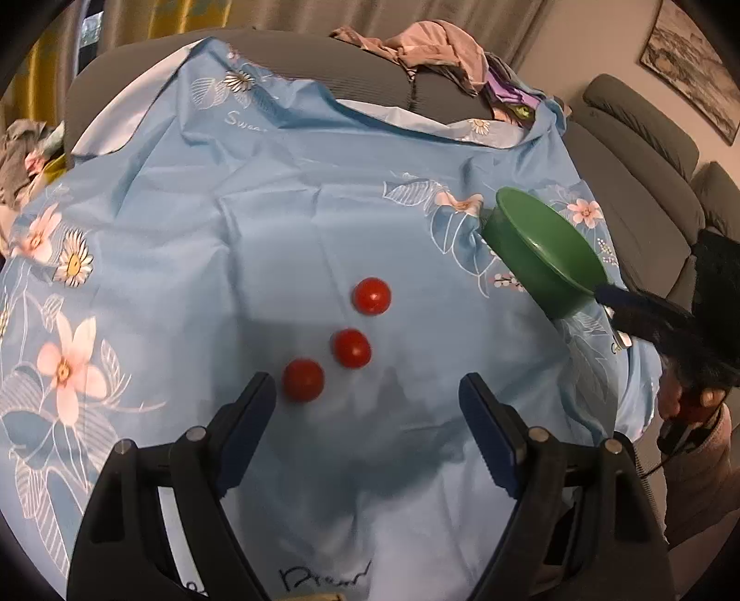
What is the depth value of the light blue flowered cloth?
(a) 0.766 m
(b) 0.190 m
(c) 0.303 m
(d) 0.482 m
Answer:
(b)
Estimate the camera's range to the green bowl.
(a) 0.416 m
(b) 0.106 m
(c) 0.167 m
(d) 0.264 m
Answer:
(d)
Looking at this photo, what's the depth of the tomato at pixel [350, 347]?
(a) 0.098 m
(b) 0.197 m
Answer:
(b)
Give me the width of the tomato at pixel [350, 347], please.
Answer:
0.026 m.
